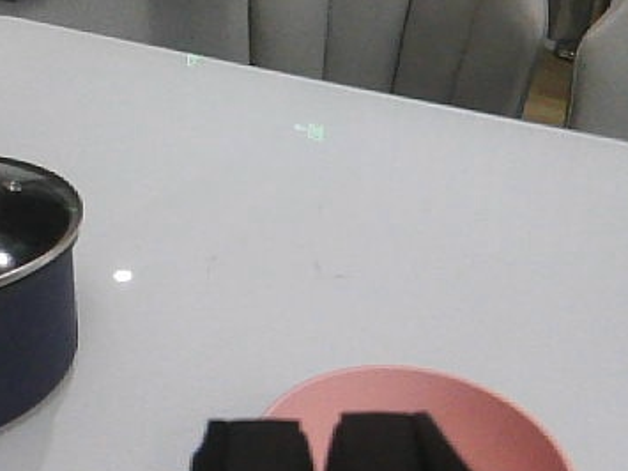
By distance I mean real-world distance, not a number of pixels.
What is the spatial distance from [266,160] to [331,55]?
720mm

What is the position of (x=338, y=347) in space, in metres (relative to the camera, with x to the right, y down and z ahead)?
(0.015, 0.068, 0.528)

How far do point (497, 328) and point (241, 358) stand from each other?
167 millimetres

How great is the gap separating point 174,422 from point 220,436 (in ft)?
1.20

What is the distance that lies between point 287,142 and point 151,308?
0.31 metres

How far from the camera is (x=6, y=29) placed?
108.9 cm

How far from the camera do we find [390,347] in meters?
0.53

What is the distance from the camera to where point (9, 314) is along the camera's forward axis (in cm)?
41.3

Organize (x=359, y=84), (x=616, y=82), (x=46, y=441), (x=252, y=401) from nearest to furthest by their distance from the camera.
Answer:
(x=46, y=441) < (x=252, y=401) < (x=616, y=82) < (x=359, y=84)

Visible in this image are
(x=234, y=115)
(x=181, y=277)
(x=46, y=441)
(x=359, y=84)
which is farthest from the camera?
(x=359, y=84)

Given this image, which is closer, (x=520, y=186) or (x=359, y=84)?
(x=520, y=186)

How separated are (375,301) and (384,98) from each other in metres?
0.42

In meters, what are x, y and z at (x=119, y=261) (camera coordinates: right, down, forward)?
(-0.135, 0.018, 0.601)

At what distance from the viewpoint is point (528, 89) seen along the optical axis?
4.181 feet

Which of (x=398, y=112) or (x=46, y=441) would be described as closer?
(x=46, y=441)

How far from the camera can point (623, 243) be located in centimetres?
67.3

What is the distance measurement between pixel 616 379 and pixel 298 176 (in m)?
0.33

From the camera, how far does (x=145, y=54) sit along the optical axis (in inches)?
40.90

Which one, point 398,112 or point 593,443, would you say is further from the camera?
point 398,112

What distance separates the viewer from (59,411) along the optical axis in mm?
458

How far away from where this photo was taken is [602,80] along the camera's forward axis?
120.2 cm

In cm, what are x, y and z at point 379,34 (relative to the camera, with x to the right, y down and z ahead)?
(10.7, -33.0, 143.8)

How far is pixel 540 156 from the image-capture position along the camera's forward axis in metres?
0.82
